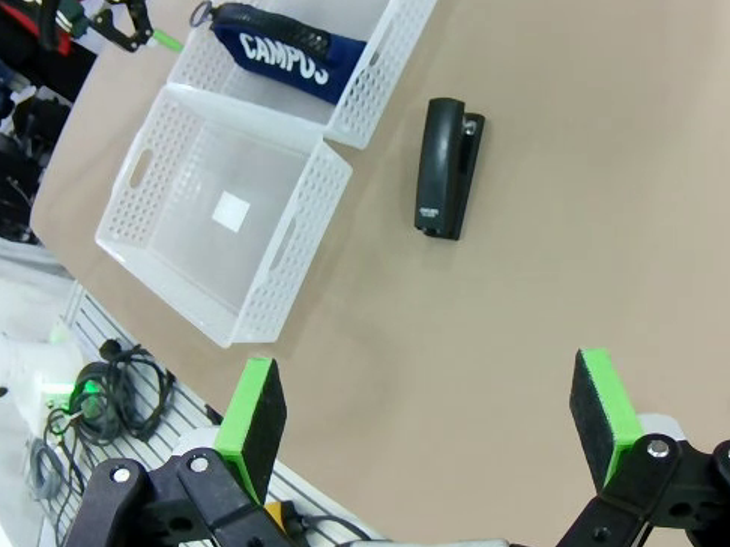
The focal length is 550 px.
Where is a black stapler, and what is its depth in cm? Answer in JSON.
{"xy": [454, 132], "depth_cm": 44.9}
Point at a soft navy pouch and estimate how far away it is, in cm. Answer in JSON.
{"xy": [314, 59], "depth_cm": 52.5}
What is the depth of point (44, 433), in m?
0.768
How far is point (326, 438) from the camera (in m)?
0.471
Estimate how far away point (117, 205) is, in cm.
60.9
